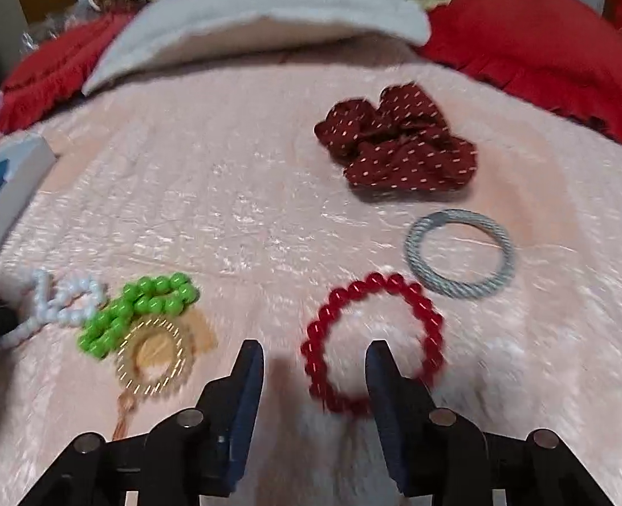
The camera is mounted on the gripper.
Operator: So how far away from us is the point at column 473, row 9 in this picture?
(A) 311 millimeters
(B) 612 millimeters
Robot: (A) 311 millimeters
Operator: The point at column 473, row 9 to the point at column 559, row 444, how far?
(A) 440 millimeters
(B) 232 millimeters
Robot: (A) 440 millimeters
Operator: I want to know how far the point at column 29, row 222 is from the point at column 321, row 155.
(A) 252 millimeters
(B) 84 millimeters
(C) 146 millimeters
Robot: (A) 252 millimeters
Operator: What is the depth value of the point at column 182, row 38?
(A) 209 millimeters
(B) 313 millimeters
(C) 469 millimeters
(D) 703 millimeters
Robot: (B) 313 millimeters
Operator: Tell me the distance between the point at column 286, row 291 and the point at column 182, row 38.
(A) 1146 millimeters
(B) 319 millimeters
(C) 604 millimeters
(D) 168 millimeters
Robot: (B) 319 millimeters
Operator: How far does the point at column 29, row 222 lie from the point of view of this shot?
(A) 231 millimeters
(B) 1100 millimeters
(C) 504 millimeters
(D) 2402 millimeters
Robot: (A) 231 millimeters
Operator: Of the two, the point at column 559, row 444 and the point at column 321, row 155, which one is farther back?
(A) the point at column 321, row 155
(B) the point at column 559, row 444
Robot: (A) the point at column 321, row 155
Operator: The point at column 286, row 291 is how far from the camera?
(A) 167 millimeters
(B) 107 millimeters
(C) 261 millimeters
Robot: (A) 167 millimeters
